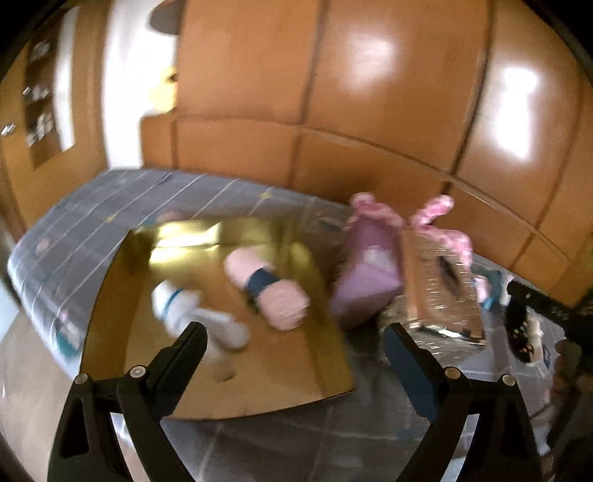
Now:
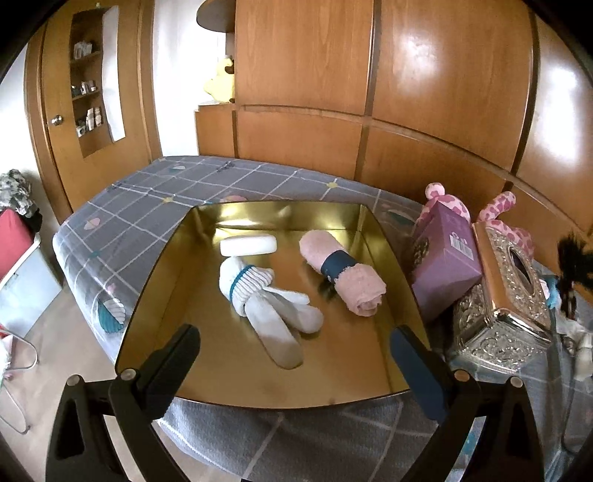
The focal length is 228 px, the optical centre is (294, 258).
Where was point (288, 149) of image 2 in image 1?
[225, 158]
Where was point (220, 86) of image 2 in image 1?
[162, 96]
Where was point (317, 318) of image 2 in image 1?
[244, 333]
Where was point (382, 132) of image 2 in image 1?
[317, 139]
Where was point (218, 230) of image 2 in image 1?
[153, 251]
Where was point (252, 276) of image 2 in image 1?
[183, 298]
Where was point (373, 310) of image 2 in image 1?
[297, 322]
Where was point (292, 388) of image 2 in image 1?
[227, 398]
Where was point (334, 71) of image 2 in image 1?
[272, 80]
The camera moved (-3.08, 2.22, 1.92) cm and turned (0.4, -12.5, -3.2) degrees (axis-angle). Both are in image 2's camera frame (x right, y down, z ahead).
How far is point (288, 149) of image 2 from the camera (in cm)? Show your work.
In image 1: (225, 158)
Lens distortion: too large to triangulate
Estimated depth ≈ 56.7 cm
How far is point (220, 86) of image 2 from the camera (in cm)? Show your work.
In image 1: (162, 96)
Lens distortion: too large to triangulate
Estimated depth ≈ 54.6 cm
